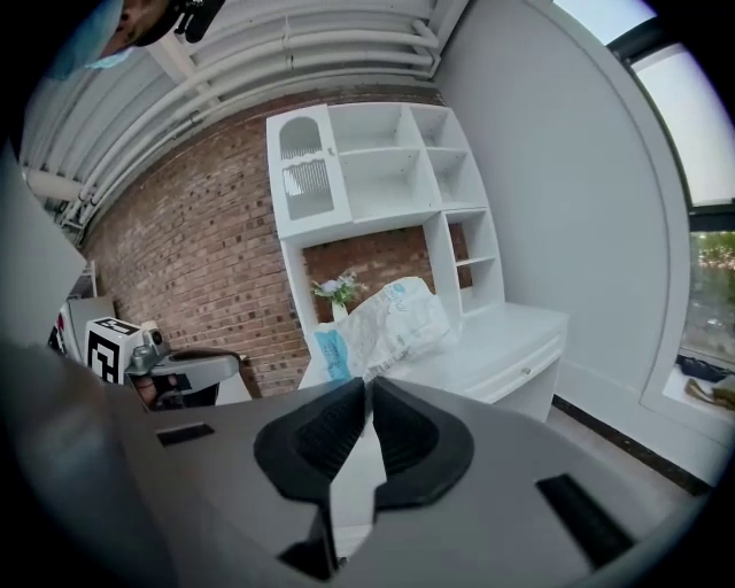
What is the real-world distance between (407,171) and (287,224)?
71.6 cm

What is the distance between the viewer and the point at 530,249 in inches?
30.76

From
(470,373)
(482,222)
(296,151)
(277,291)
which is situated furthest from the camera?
(277,291)

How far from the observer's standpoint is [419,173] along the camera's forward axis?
2.492 ft

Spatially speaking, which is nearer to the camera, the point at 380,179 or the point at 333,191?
the point at 333,191

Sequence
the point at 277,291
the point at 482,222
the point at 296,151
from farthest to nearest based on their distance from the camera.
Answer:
the point at 277,291 → the point at 482,222 → the point at 296,151

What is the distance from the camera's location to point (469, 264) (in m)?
1.030

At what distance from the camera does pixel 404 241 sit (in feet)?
3.359

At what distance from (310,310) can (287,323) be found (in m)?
0.248

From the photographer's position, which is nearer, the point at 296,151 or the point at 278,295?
the point at 296,151

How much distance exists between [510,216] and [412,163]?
26.70 inches

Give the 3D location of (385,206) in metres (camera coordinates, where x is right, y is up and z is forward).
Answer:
(0.088, 0.494, 0.914)

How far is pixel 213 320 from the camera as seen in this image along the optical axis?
0.925 metres

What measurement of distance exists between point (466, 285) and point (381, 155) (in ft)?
2.966

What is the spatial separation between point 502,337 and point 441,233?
525 mm

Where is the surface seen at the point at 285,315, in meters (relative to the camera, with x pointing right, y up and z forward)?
(-0.505, -0.127, 0.983)

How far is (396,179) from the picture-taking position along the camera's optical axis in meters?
0.905

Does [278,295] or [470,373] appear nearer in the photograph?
[470,373]

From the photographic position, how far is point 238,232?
89.4 centimetres

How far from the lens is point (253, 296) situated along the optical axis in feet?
3.108

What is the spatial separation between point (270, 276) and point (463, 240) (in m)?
1.205

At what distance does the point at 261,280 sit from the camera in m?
0.944

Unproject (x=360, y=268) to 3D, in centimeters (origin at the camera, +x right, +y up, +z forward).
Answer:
(-5.5, 15.2, 100.8)
